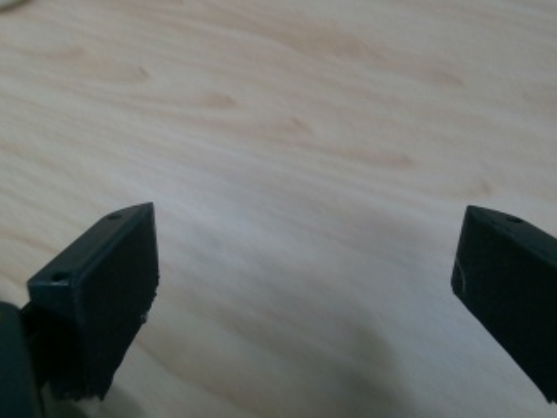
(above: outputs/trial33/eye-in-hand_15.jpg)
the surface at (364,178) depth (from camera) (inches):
6
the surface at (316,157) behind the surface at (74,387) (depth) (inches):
4
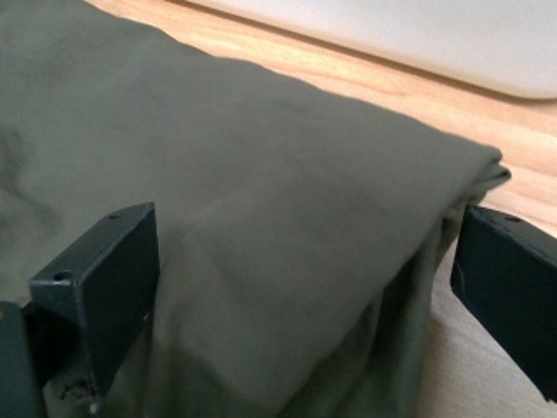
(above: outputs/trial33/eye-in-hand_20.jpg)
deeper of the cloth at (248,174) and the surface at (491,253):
cloth at (248,174)
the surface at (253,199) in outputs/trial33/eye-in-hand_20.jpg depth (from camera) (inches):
4
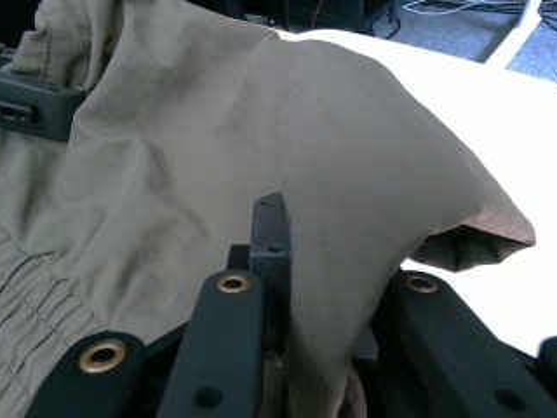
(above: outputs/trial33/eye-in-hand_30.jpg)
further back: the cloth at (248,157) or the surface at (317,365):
cloth at (248,157)
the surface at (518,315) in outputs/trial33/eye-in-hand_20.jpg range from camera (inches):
3
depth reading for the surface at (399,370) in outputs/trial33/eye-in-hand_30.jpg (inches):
3
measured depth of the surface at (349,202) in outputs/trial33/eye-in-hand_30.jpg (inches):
3
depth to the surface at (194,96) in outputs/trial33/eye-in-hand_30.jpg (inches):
7
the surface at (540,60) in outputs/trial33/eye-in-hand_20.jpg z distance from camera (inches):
6
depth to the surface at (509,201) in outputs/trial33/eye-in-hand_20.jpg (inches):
5
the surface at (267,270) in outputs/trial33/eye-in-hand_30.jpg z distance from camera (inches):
3
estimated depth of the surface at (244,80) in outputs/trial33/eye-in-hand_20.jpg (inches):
6
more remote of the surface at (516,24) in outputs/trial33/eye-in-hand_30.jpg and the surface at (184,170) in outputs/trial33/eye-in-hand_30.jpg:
surface at (516,24) in outputs/trial33/eye-in-hand_30.jpg
